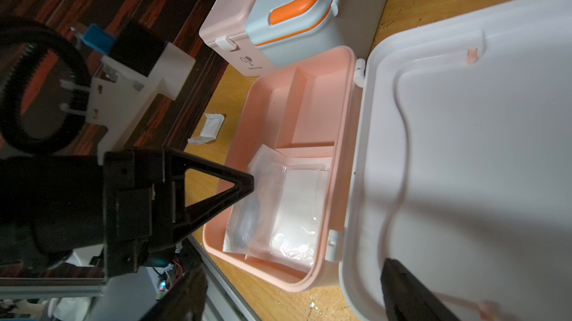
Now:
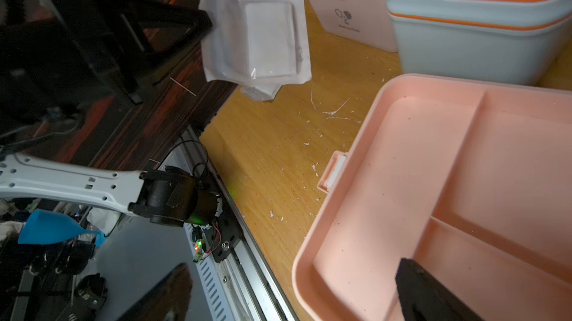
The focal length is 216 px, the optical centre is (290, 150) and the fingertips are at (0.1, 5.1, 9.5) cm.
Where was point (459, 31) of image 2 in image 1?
[288, 42]
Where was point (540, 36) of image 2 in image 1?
[323, 30]
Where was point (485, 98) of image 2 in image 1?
[298, 71]
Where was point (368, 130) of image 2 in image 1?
[248, 121]
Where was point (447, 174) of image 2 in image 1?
[283, 122]
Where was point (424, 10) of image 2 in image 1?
[266, 37]
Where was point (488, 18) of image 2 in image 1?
[292, 29]
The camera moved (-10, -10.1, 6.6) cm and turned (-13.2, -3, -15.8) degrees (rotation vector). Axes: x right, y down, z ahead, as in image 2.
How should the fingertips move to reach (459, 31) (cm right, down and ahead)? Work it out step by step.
In image 1: (288, 42)
Lens distortion: small
Corrected for the turn = (288, 42) rotated by (13.2, 3, 15.8) degrees = (342, -24)
Disparity in x = 342 - 459 = -117 px
Pixels from centre = 342 - 290 = 52 px
Depth = (focal length · move right - pixels from centre · move ahead) / disparity = (216 · (-10) - 52 · 6.6) / (-117) = (-2160 - 343.2) / (-117) = -2503.2 / (-117) = 21.4 cm
Right of the camera ≈ 16.7 cm
Down from the camera ≈ -11.0 cm
Offset = (right, down, depth) - fingertips = (16.7, -11.0, 21.4) - (0.1, 5.1, 9.5) = (16.6, -16.1, 11.9) cm
Would the fingertips close on that exact spot? no
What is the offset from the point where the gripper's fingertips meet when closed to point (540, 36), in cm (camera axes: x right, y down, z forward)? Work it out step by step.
In image 1: (323, 30)
Lens distortion: small
Corrected for the turn = (323, 30) rotated by (13.2, 3, 15.8) degrees = (387, -29)
Disparity in x = 387 - 540 = -153 px
Pixels from centre = 387 - 290 = 97 px
Depth = (focal length · move right - pixels from centre · move ahead) / disparity = (216 · (-10) - 97 · 6.6) / (-153) = (-2160 - 640.2) / (-153) = -2800.2 / (-153) = 18.3 cm
Right of the camera ≈ 21.3 cm
Down from the camera ≈ -9.1 cm
Offset = (right, down, depth) - fingertips = (21.3, -9.1, 18.3) - (0.1, 5.1, 9.5) = (21.2, -14.2, 8.8) cm
Would the fingertips close on that exact spot? no
